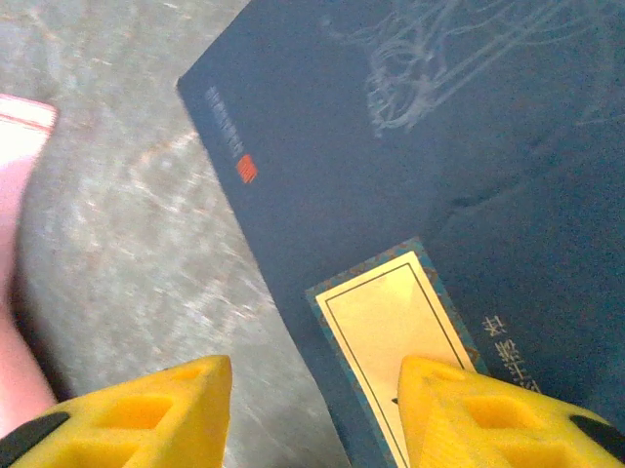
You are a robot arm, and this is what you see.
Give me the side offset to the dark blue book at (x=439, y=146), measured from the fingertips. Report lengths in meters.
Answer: Should be 0.03 meters right.
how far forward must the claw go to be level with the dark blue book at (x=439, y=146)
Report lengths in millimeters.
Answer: About 22 millimeters.
